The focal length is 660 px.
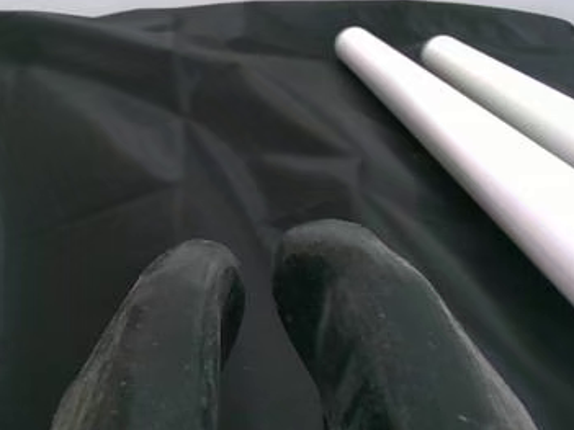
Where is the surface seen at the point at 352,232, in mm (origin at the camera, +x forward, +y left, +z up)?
(86, -8, -2)

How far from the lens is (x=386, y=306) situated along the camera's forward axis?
0.072 meters

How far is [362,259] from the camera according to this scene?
0.080m

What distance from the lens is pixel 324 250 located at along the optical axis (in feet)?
0.275

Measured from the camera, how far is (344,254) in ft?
0.267

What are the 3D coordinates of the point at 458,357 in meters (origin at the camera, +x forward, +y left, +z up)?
(0.067, -0.016, -0.014)

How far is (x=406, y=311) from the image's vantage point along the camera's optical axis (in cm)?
7.1

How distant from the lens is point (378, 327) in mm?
70

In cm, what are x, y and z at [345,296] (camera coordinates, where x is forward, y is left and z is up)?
(7.6, -0.6, -0.9)

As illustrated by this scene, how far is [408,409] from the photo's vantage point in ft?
0.206

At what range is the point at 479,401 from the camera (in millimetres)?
64

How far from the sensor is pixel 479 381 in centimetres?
6.6
